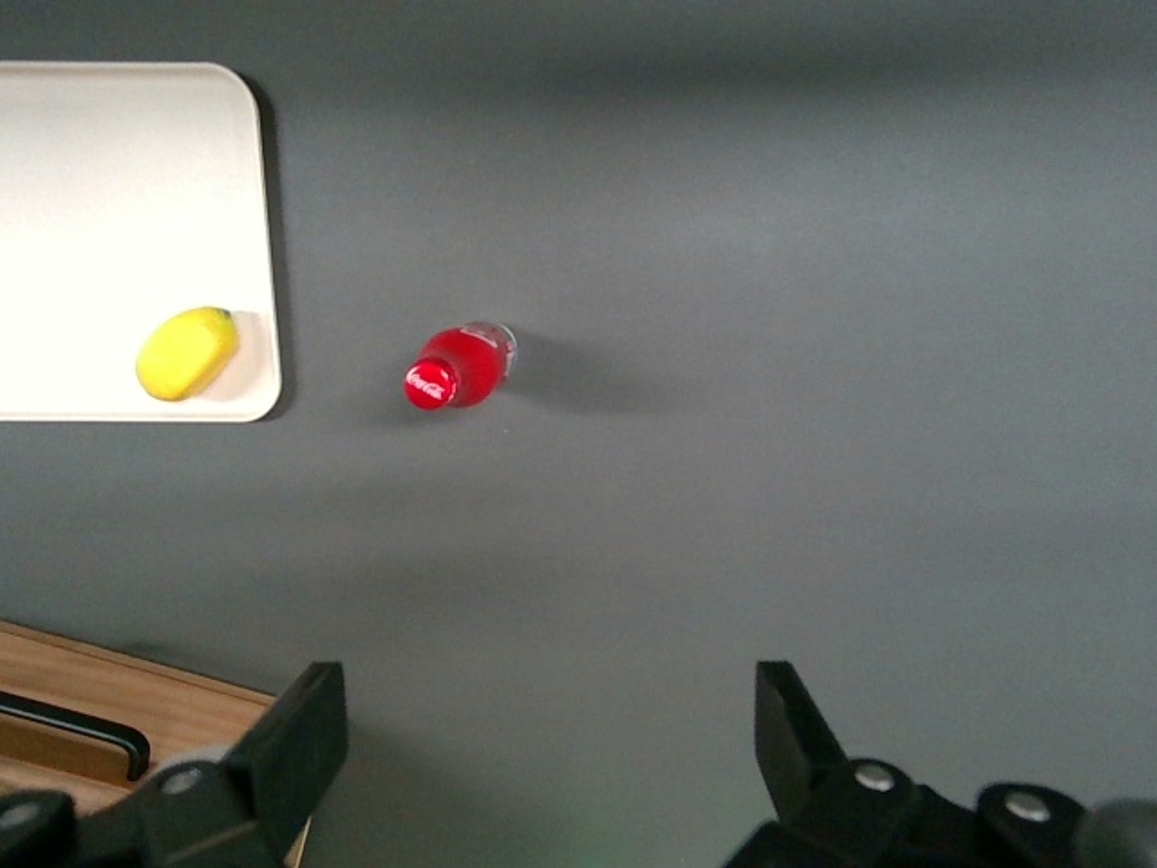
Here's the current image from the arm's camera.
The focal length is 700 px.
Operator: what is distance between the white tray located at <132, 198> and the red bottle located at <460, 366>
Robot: Approximately 338 mm
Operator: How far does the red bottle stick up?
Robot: Approximately 185 mm
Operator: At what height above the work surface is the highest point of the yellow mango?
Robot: Approximately 49 mm
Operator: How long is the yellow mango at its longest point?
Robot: Approximately 83 mm
